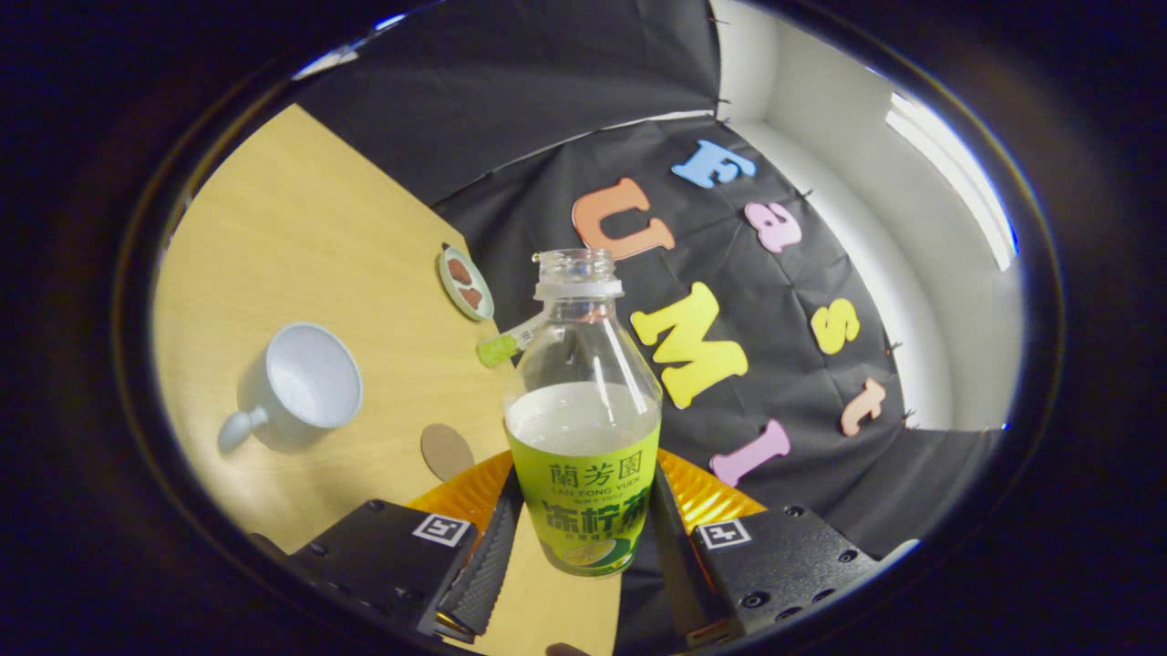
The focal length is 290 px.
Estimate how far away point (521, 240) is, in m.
0.864
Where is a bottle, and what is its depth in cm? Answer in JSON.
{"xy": [581, 404], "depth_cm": 9.5}
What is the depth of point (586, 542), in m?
0.101
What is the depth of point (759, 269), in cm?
84.6
